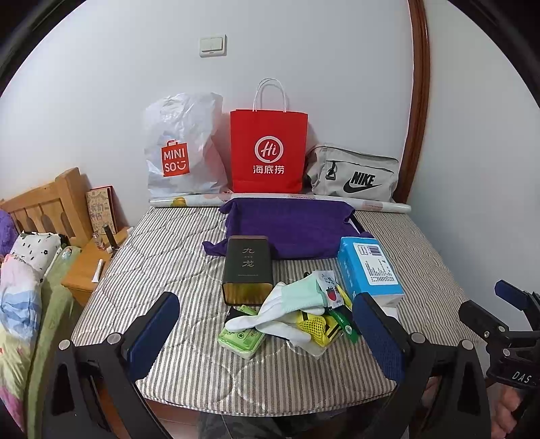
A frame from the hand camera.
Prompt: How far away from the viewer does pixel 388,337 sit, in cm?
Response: Roughly 7 centimetres.

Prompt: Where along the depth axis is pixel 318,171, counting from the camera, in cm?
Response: Around 65 centimetres.

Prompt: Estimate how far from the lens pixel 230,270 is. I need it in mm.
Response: 321 millimetres, roughly.

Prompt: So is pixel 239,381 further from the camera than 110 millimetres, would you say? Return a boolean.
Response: True

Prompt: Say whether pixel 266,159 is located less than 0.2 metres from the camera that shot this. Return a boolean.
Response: False

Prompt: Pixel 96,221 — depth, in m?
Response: It's about 0.71 metres away.

